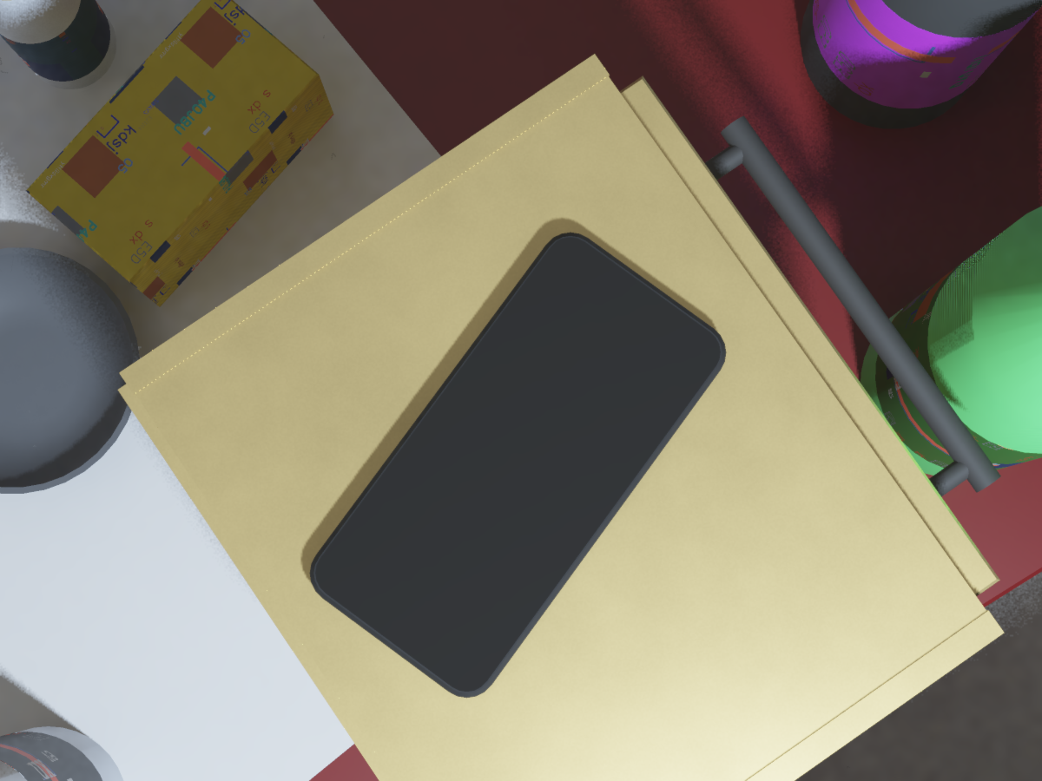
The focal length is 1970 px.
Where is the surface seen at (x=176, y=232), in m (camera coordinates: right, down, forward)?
(-0.153, -0.070, 0.873)

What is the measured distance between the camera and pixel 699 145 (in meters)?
0.953

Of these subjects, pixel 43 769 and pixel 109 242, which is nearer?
pixel 43 769

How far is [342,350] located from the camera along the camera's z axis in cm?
65.1

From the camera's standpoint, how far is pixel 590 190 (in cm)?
65.7

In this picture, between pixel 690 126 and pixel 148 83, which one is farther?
pixel 690 126

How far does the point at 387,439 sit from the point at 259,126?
27.5 centimetres

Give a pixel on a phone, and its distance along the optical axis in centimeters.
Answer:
(517, 464), 63.9 centimeters

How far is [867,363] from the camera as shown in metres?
0.930

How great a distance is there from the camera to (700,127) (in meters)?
0.954

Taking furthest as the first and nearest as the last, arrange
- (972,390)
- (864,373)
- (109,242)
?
(864,373)
(109,242)
(972,390)

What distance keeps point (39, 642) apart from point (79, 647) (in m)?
0.019

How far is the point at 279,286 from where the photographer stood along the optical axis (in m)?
0.653

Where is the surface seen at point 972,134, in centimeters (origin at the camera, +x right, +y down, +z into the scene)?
(21.9, -12.4, 95.4)

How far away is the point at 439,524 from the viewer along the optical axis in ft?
2.089

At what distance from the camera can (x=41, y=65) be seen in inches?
35.93

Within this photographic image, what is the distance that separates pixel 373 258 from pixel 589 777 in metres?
0.184

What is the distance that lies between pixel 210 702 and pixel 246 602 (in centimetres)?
4.9
